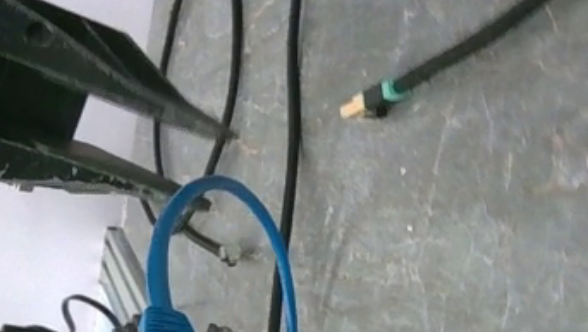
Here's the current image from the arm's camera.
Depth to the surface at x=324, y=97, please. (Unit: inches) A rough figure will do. 16 in
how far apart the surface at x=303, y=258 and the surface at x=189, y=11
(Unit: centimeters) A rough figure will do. 32 cm
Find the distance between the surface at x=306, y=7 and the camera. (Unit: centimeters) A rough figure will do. 44 cm
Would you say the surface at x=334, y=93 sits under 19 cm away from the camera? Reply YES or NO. NO
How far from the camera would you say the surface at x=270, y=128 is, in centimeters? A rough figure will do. 47 cm
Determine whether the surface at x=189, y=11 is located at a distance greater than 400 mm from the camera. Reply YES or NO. YES
